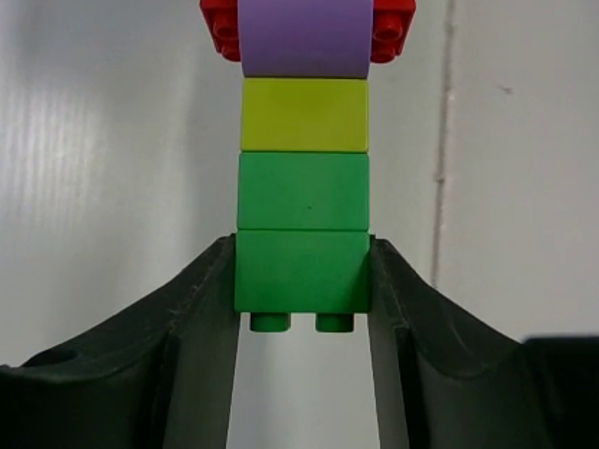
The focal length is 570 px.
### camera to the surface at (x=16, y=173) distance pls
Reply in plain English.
Its depth is about 25.7 centimetres.

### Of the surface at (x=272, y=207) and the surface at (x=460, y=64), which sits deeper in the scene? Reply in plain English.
The surface at (x=460, y=64) is further.

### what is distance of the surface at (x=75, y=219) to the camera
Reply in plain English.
26.5 centimetres.

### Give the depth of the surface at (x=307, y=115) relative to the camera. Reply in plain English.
13.8 centimetres or so.

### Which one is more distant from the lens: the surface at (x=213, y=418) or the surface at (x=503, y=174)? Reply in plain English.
the surface at (x=503, y=174)

